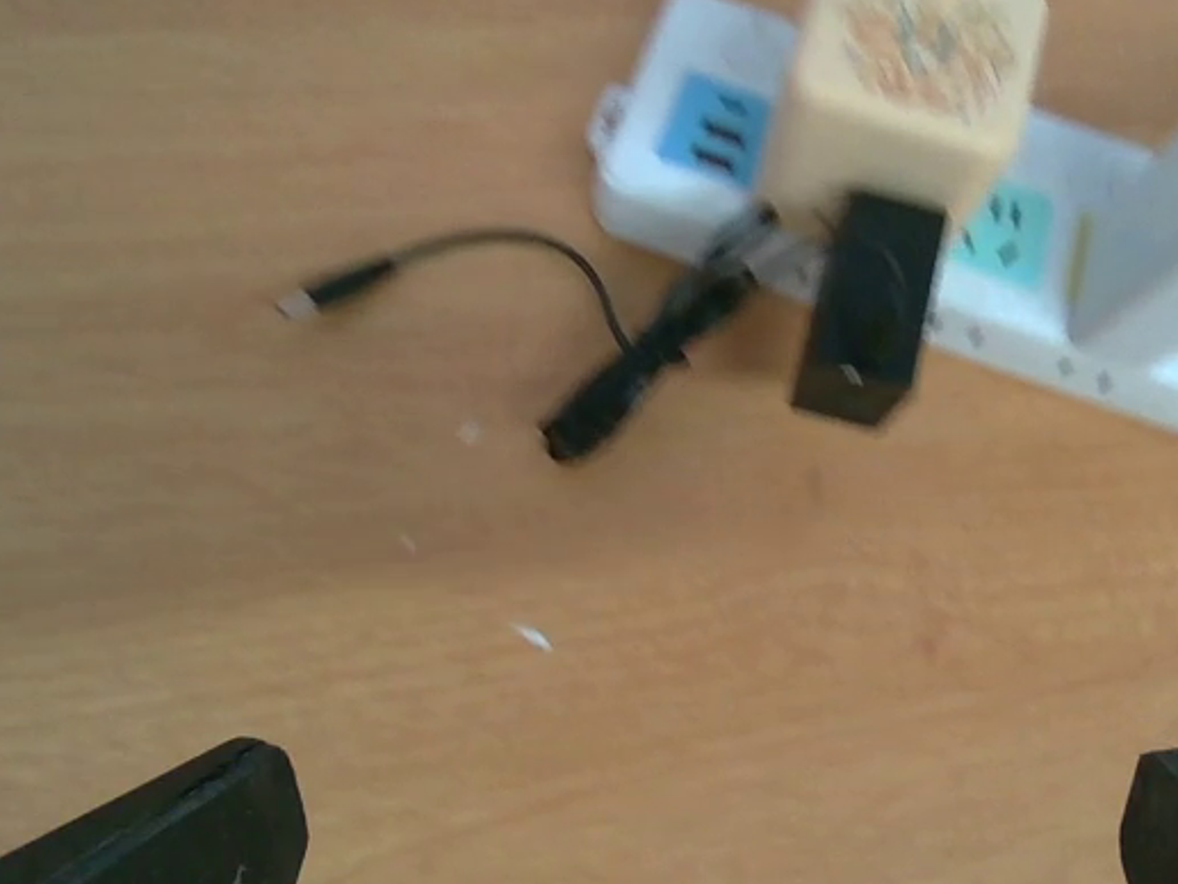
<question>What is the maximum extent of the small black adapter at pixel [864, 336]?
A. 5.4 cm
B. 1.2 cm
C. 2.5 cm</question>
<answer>A</answer>
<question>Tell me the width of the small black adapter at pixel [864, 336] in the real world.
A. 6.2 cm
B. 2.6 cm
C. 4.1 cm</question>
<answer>B</answer>
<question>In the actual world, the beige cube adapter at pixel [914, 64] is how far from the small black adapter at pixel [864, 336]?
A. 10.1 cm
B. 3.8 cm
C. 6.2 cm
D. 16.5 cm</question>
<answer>C</answer>
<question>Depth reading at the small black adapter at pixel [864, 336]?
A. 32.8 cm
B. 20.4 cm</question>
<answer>B</answer>
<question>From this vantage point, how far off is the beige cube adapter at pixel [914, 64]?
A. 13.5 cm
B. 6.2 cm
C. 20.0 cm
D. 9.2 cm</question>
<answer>C</answer>
